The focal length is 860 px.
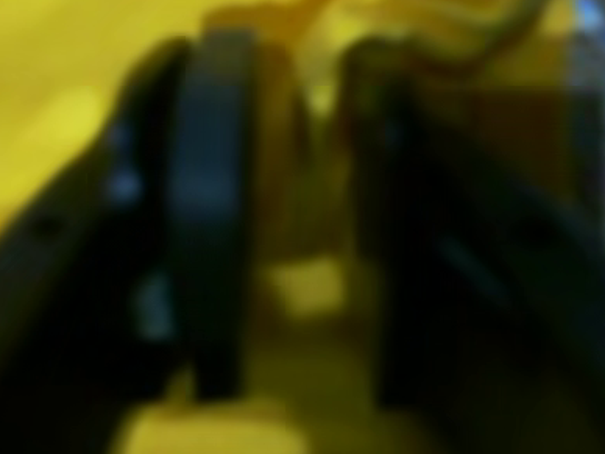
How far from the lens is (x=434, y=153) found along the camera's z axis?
3.77 inches

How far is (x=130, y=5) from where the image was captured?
0.134 meters

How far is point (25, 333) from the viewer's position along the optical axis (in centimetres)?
7.2

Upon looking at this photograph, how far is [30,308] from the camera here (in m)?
0.074

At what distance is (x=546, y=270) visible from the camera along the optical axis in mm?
78
